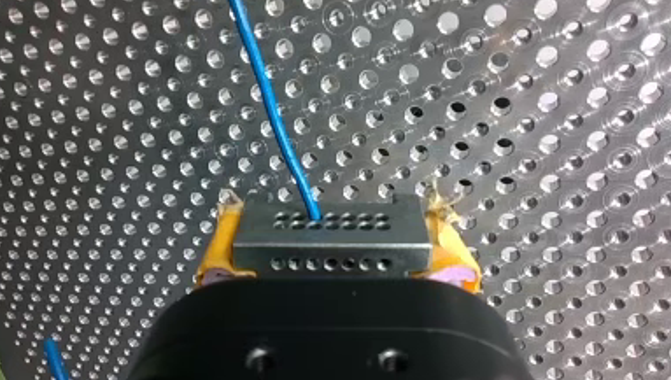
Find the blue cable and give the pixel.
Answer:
(267, 90)

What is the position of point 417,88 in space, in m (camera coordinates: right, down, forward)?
(0.039, -0.048, 0.250)

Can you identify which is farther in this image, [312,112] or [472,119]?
[312,112]

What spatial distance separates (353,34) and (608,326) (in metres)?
0.200

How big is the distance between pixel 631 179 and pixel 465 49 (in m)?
0.096

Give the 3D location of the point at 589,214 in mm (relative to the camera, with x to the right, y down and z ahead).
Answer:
(121, 12, 253)

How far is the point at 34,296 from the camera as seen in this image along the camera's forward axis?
421 mm

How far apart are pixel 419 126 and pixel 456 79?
2.9cm

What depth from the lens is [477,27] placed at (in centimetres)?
23.0

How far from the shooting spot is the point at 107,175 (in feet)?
1.108

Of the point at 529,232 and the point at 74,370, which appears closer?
the point at 529,232

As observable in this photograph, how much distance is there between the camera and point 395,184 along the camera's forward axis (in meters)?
0.277

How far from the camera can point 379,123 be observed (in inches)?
10.41

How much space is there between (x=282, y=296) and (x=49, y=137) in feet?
1.015

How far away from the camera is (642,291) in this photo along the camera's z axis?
264 mm

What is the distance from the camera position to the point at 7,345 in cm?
46.4

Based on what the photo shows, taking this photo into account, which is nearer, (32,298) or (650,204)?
(650,204)

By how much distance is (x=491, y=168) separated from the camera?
25.8 cm

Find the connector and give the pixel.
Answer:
(328, 240)

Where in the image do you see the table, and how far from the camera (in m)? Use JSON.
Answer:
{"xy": [528, 109], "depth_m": 0.239}
